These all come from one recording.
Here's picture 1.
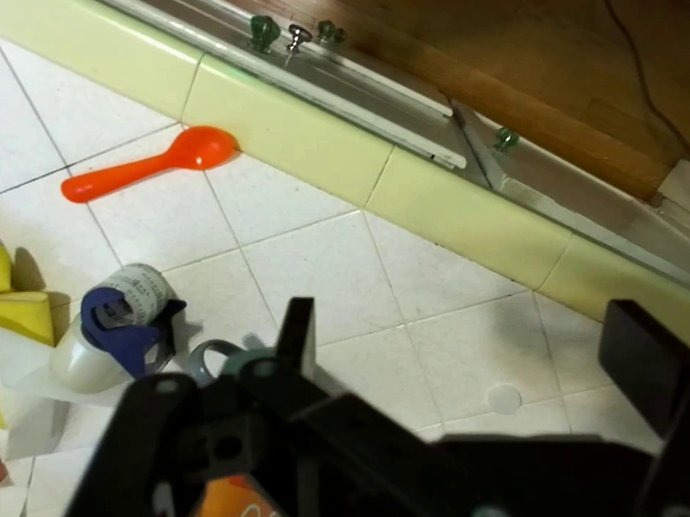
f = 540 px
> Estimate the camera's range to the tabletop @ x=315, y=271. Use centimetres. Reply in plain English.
From where the picture was taken, the tabletop @ x=315, y=271 is about 44.6 cm away.
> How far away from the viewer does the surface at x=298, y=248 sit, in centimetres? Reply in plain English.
From the viewpoint of this photo, the surface at x=298, y=248 is 44.0 cm away.
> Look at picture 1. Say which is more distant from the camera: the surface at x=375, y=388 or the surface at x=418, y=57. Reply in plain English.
Between the surface at x=375, y=388 and the surface at x=418, y=57, the more distant from the lens is the surface at x=418, y=57.
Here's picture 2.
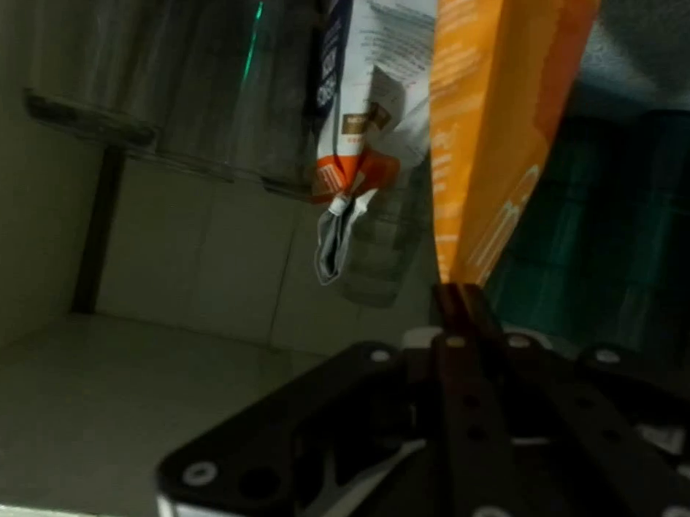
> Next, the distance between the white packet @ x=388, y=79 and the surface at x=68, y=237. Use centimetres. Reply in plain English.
As the crow flies, the white packet @ x=388, y=79 to the surface at x=68, y=237 is 31.6 cm.
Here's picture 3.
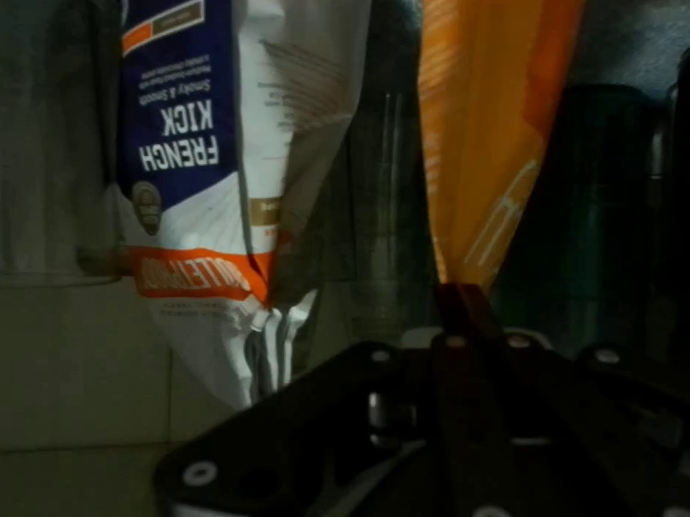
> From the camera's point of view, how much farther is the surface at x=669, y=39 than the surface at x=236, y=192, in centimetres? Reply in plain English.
The surface at x=669, y=39 sits deeper in the scene than the surface at x=236, y=192, by 7.2 cm.
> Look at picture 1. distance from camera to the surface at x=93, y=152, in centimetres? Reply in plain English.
The distance between the camera and the surface at x=93, y=152 comes out to 43.0 cm.
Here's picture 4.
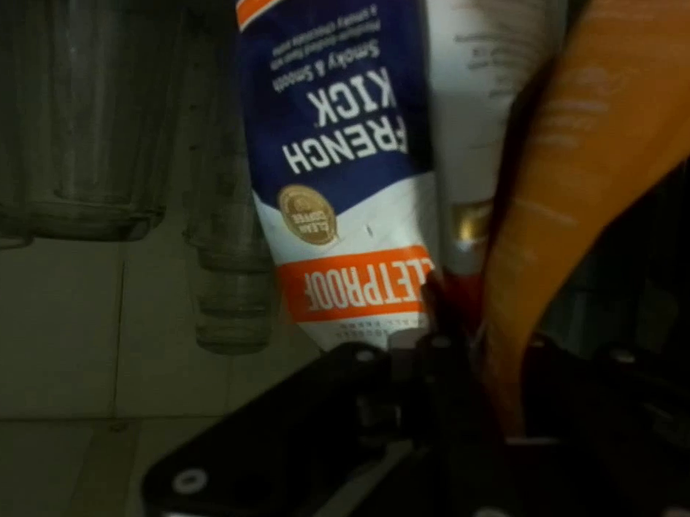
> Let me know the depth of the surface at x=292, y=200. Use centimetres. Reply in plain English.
The surface at x=292, y=200 sits 16.1 cm from the camera.
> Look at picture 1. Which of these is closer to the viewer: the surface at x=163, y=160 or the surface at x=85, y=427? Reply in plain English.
In the comparison between the surface at x=163, y=160 and the surface at x=85, y=427, the closer to the camera is the surface at x=163, y=160.
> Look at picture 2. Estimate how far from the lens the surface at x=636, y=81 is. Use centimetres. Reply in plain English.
The distance from the camera to the surface at x=636, y=81 is 37.3 cm.
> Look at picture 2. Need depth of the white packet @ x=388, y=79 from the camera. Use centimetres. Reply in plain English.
The range from the camera to the white packet @ x=388, y=79 is 25.9 cm.
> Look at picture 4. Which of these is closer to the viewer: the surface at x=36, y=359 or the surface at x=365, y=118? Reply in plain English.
Of the surface at x=36, y=359 and the surface at x=365, y=118, the one in front from the camera's view is the surface at x=365, y=118.
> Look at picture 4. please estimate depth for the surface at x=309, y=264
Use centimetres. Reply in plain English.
From the lens, the surface at x=309, y=264 is about 16.4 cm away.
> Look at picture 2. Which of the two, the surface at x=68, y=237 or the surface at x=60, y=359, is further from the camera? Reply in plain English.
When the surface at x=68, y=237 and the surface at x=60, y=359 are compared by camera distance, the farther is the surface at x=68, y=237.
